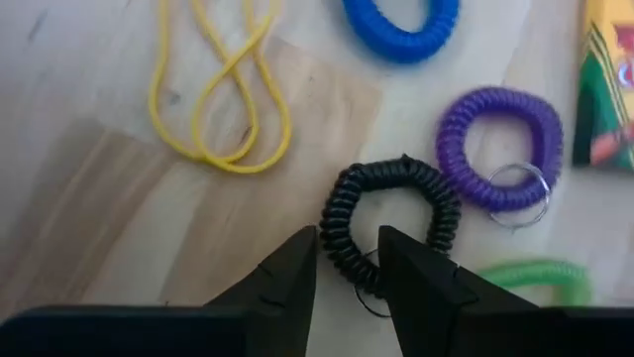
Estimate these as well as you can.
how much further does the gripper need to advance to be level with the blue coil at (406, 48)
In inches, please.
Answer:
0.8 inches
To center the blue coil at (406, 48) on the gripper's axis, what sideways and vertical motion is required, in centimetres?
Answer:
right 1.9 centimetres; up 6.1 centimetres
